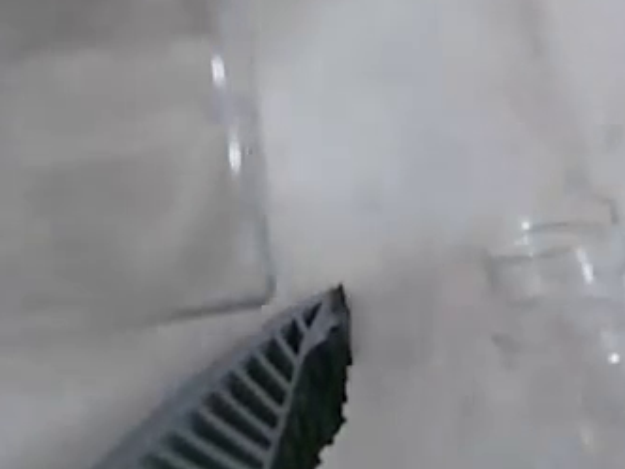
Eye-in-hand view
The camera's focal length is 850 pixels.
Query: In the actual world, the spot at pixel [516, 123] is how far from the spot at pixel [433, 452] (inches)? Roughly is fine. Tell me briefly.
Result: It's about 2 inches.
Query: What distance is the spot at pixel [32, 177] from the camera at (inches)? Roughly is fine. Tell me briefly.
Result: Depth: 5 inches.
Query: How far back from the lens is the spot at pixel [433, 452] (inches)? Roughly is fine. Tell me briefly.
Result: 5 inches from the camera.
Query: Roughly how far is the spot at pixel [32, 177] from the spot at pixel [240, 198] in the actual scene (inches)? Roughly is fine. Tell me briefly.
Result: Approximately 1 inch.
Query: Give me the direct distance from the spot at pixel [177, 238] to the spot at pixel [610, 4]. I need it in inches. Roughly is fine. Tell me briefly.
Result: Roughly 3 inches in a straight line.
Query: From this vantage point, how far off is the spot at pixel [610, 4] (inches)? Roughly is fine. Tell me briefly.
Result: Maybe 5 inches.
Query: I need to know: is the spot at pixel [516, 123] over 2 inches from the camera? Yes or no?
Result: Yes.
